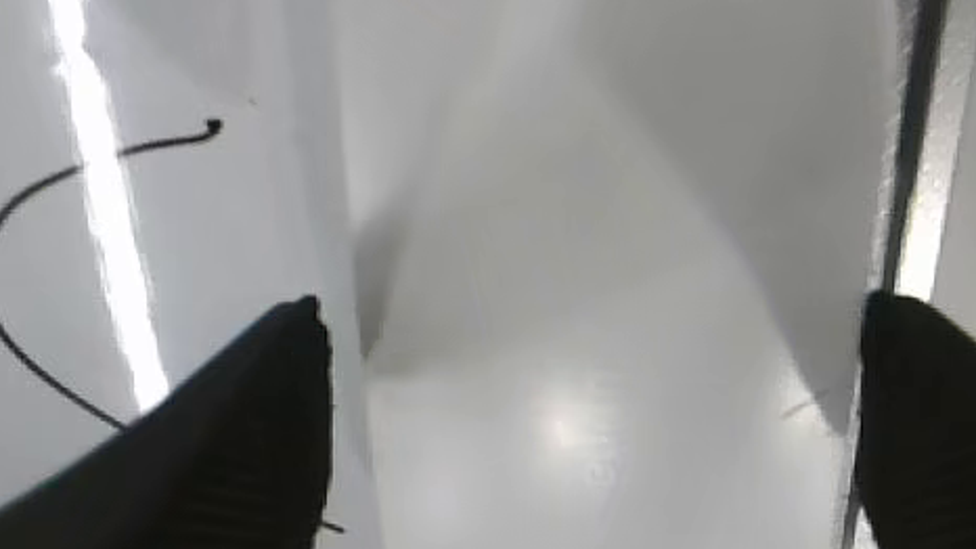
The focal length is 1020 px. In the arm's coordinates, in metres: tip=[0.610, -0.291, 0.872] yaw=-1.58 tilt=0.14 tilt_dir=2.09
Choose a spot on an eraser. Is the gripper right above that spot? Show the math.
Eraser: at (616, 227)
Where the gripper would land: (597, 314)
Offset right in the image ≈ 0.002 m
Offset up in the image ≈ 0.012 m
Image right, in the arm's axes = (cos(yaw), sin(yaw)) = (cos(-1.58), sin(-1.58)) = (-0.009, -1.000)
Image up, in the arm's axes = (-sin(yaw), cos(yaw)) = (1.000, -0.009)
Move = offset right * image right + offset up * image up = 0.002 * (-0.009, -1.000) + 0.012 * (1.000, -0.009) = (0.012, -0.002) m
New position = tip + move = (0.610, -0.291) + (0.012, -0.002) = (0.622, -0.293) m
Distance to move = sqrt(0.012^2 + (-0.002)^2) = 0.012 m
Lined up (within 0.02 m)? 0.012 < 0.02, so yes
